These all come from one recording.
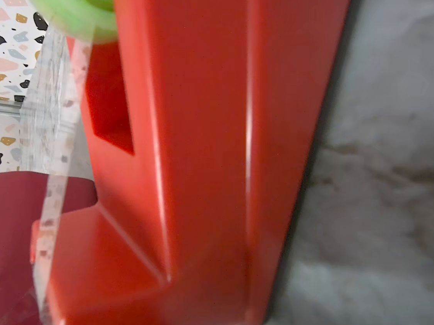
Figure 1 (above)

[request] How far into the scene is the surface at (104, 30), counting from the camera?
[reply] approximately 5.6 cm
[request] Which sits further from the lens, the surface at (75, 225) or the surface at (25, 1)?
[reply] the surface at (25, 1)
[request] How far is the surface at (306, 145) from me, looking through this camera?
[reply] approximately 7.7 cm
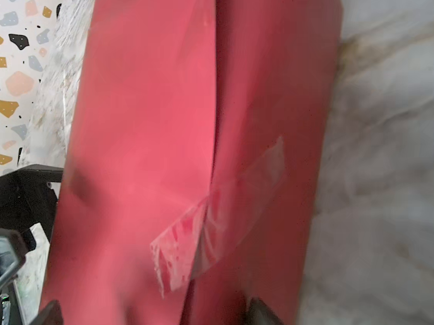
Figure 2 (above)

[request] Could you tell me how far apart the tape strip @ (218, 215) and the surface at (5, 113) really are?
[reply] approximately 69.5 cm
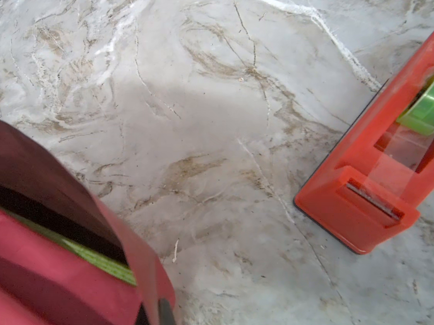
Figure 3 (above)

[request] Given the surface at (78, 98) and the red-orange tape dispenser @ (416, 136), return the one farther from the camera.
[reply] the surface at (78, 98)
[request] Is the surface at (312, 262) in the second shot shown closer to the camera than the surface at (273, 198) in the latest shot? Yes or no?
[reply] yes
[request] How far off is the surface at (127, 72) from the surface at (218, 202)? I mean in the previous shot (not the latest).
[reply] approximately 7.0 cm
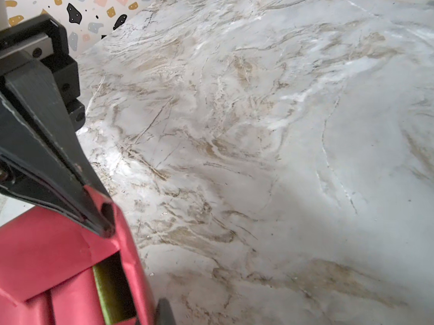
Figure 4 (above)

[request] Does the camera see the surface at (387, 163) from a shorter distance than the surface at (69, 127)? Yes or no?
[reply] no
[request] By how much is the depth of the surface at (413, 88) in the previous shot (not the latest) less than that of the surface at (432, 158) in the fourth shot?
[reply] 5.3 cm
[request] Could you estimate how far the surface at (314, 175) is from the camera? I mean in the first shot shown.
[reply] approximately 8.5 cm
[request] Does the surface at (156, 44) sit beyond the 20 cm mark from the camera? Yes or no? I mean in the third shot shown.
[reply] yes
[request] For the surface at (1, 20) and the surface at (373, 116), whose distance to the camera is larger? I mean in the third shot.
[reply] the surface at (1, 20)
